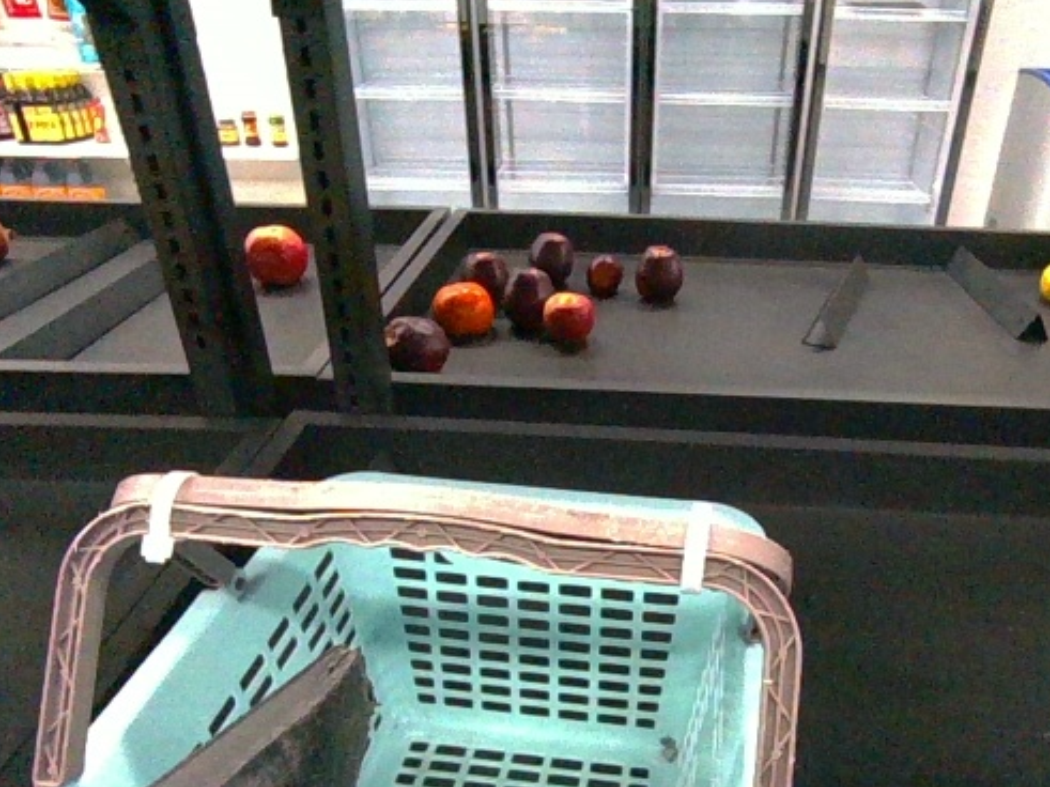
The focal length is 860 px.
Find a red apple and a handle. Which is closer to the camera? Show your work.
Red apple: pixel (569, 313), depth: about 119.8 cm
Handle: pixel (251, 514), depth: about 32.8 cm
Compare the depths: 32.8 < 119.8
Closer to the camera: handle
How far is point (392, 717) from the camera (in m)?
0.096
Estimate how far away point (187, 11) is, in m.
0.736
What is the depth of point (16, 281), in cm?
135.0
